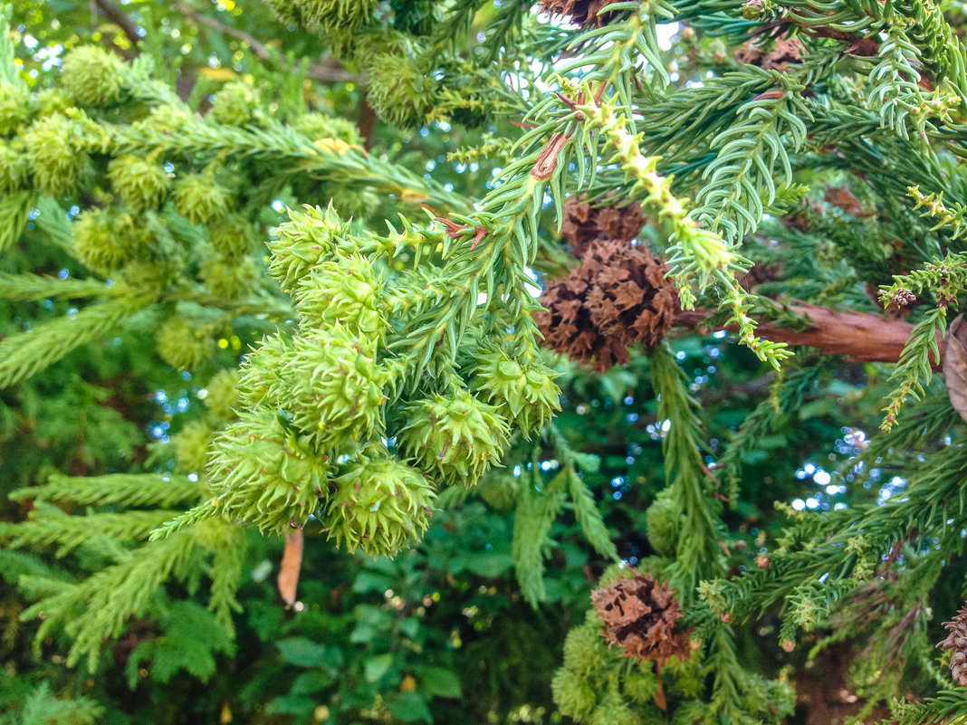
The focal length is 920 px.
Let me know the depth of the brown branch located at (834, 333).
0.177 m.

Let me know the depth of the brown dried cone located at (608, 304).
0.165 m.

Determine the physical width of the brown dried cone located at (608, 304).
0.020 m.

Straight-line distance, the brown dried cone located at (608, 304) to the brown branch located at (834, 333)?
0.047 m.

